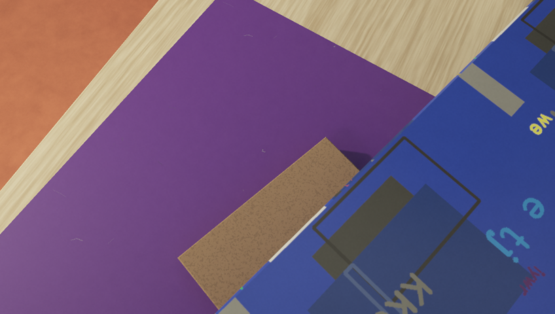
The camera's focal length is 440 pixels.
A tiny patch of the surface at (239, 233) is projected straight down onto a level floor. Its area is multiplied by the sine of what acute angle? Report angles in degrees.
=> 90
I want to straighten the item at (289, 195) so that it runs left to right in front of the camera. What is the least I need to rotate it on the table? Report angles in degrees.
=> 42
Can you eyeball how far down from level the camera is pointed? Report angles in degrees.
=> 67
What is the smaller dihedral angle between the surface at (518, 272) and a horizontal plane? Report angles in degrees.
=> 0
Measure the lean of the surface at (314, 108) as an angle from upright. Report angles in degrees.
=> 90
